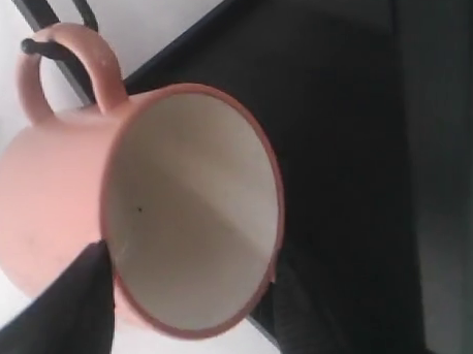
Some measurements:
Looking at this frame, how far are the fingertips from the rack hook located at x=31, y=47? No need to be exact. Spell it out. Ninety-four millimetres.
